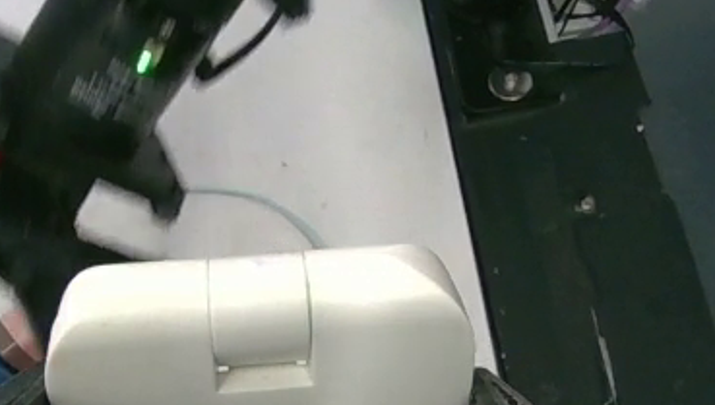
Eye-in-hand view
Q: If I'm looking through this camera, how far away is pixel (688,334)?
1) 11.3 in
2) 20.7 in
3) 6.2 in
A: 2
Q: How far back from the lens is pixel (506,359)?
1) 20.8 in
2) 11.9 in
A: 1
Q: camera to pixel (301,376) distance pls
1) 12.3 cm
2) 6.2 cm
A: 1
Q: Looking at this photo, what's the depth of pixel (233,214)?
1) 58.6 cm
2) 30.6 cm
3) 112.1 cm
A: 1
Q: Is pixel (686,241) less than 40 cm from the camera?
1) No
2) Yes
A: 1
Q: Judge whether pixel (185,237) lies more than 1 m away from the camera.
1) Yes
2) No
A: 2
